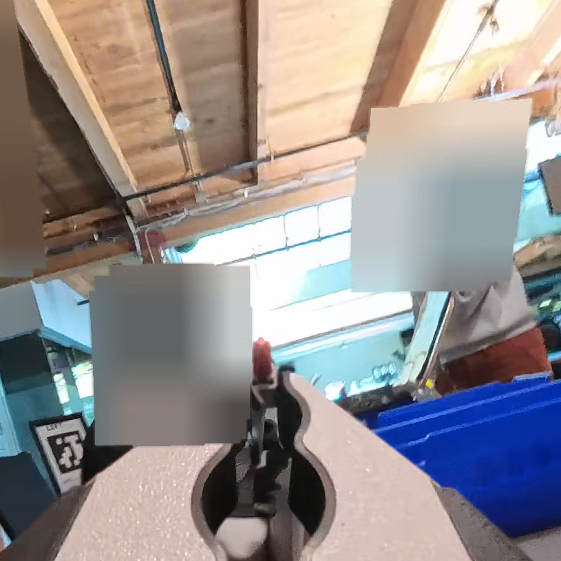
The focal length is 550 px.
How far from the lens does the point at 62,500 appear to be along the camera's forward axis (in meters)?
0.083

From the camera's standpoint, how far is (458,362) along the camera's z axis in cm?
179.9

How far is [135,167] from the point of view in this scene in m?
5.193

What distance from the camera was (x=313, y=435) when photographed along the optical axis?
10.3 centimetres
